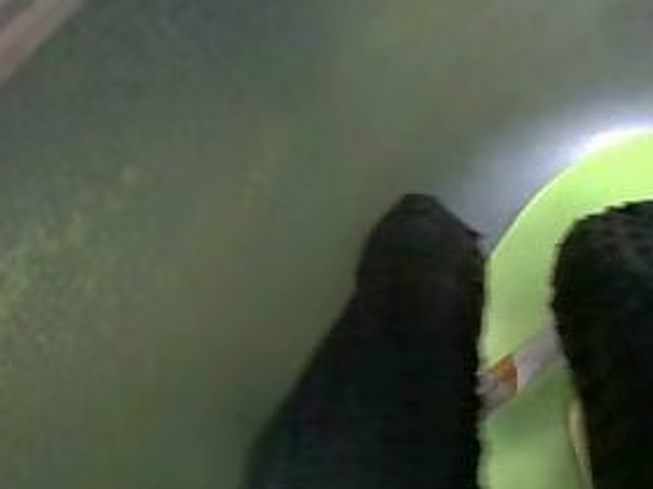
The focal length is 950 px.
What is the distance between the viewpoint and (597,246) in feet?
0.29

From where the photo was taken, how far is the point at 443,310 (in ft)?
0.26

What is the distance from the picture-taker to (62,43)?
213mm

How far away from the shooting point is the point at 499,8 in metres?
0.28

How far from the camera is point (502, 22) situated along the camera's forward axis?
28.3 cm
